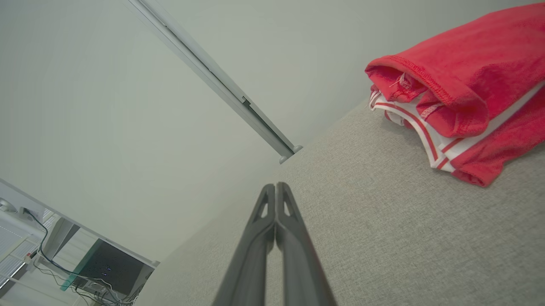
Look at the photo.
I want to know how far the point at (90, 277) is from the camera. Report lengths in mm.
1669 millimeters
I want to know how far the dark box seen at (107, 268) is from the camera. Report lengths in mm.
1793 millimeters
I want to know how far the point at (439, 136) is from the camera. Report lengths in mm.
182 millimeters
I want to know how far the point at (221, 201) is from the camera. Report lengths in mm.
961 millimeters
I want to know how far the point at (374, 107) is from the camera. Report lengths in mm.
278 millimeters
I want to know how far the point at (485, 84) is from the camera. Report lengths in mm.
150 millimeters
Depth reading at the point at (430, 266)? Report lengths in mm.
157 millimeters
